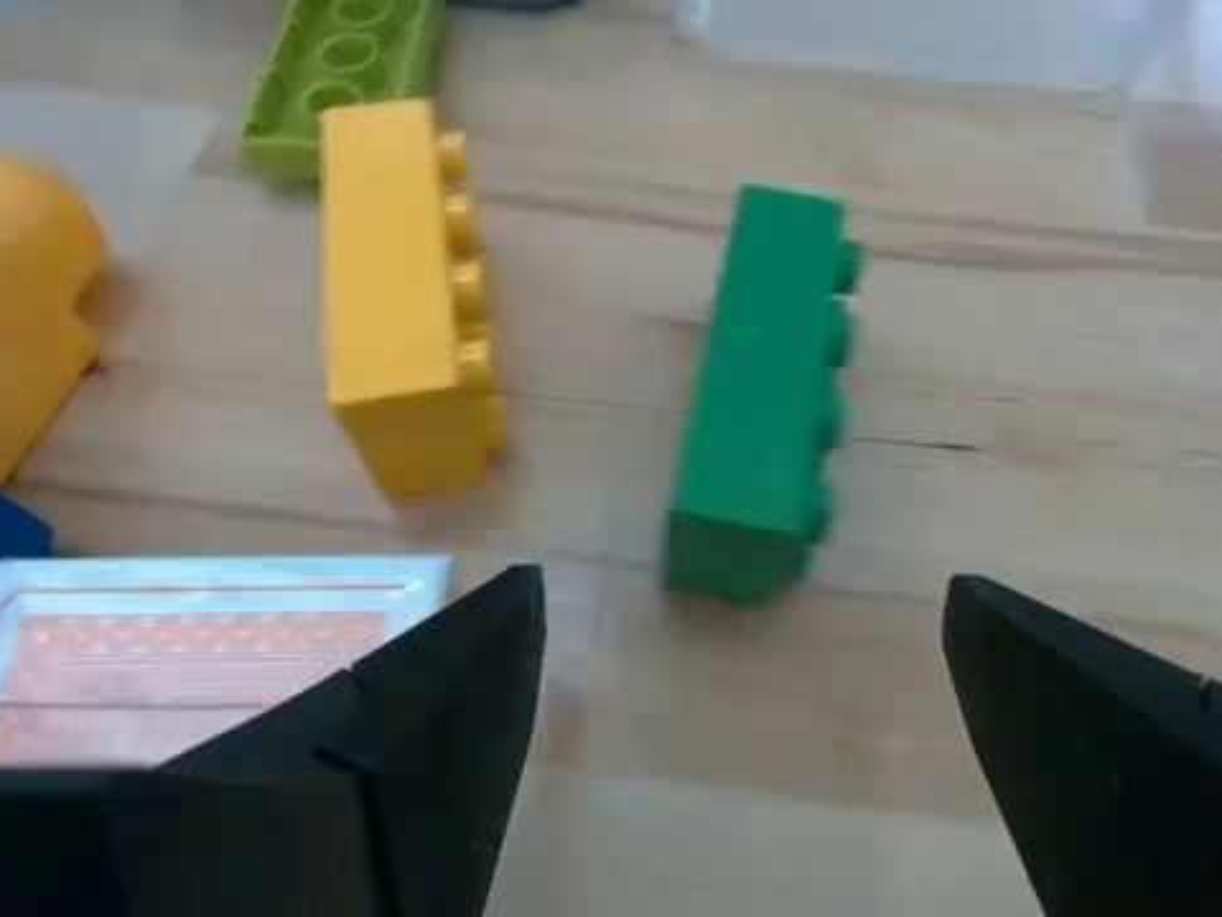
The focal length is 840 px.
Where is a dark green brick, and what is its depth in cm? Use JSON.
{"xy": [759, 396], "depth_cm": 12.6}
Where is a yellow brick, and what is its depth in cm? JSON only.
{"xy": [403, 294], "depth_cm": 13.1}
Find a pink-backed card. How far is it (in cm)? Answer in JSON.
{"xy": [187, 658], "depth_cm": 11.7}
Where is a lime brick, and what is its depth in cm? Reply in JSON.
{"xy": [339, 52], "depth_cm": 19.0}
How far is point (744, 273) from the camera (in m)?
0.136
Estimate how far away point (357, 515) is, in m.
0.148
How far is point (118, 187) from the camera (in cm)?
18.2
